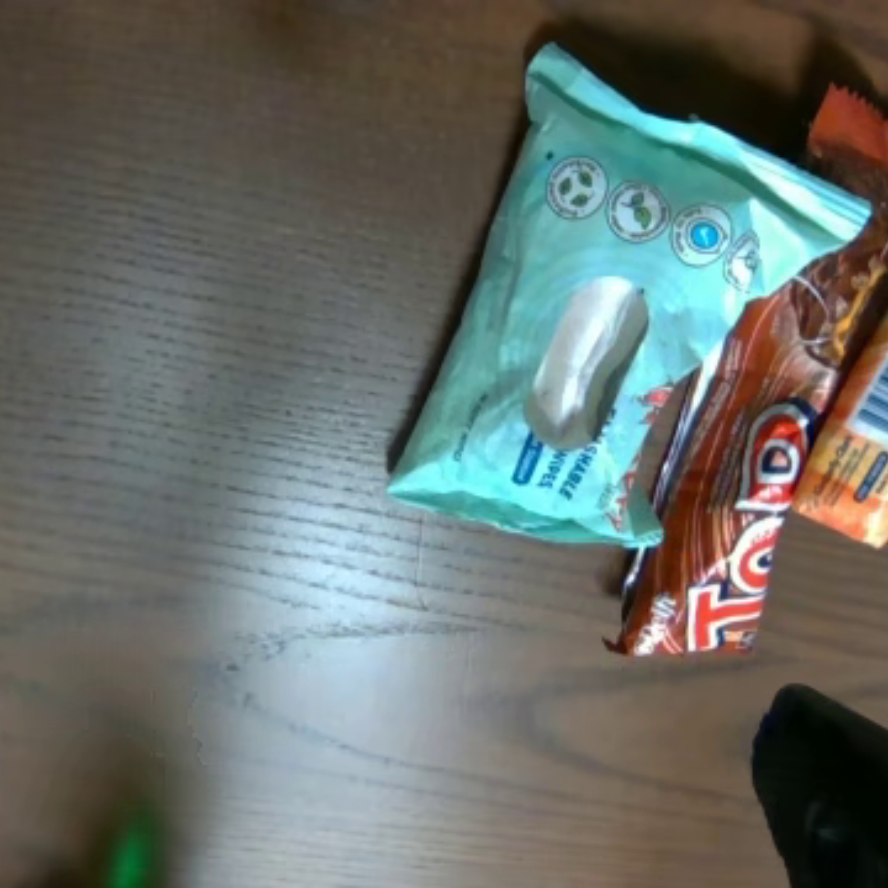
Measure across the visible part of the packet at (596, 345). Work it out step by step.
Real size ≈ 11.4 cm
Endpoints: (506, 529), (705, 127)
Size in pixels = √((705 − 506)² + (529 − 127)²) = 449 px
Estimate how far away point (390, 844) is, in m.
0.337
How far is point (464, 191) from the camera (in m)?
0.210
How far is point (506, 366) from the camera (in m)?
0.200
